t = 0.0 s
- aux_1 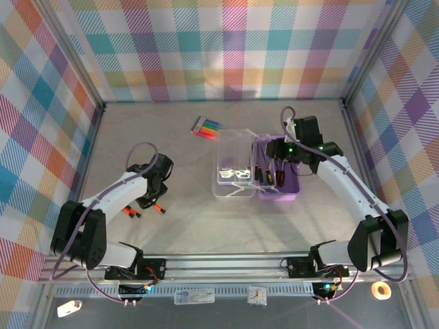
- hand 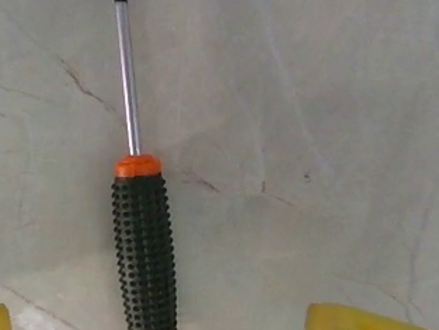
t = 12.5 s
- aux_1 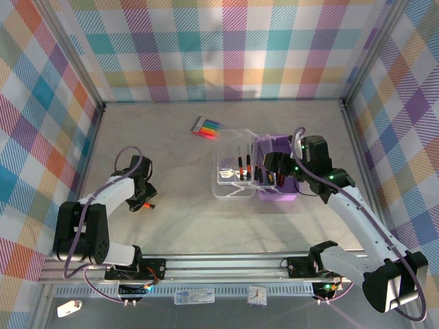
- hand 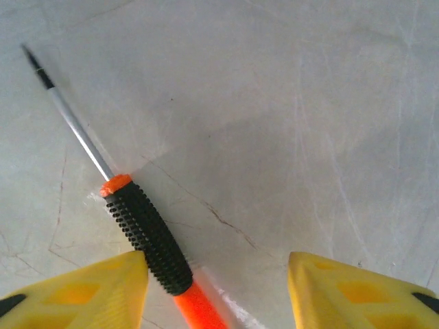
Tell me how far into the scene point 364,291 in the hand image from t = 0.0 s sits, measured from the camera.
About 14.1 cm.

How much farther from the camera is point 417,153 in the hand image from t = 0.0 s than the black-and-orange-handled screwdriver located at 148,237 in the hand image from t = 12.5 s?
4.2 cm.

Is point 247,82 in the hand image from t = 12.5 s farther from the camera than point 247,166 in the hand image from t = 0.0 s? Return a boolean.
False

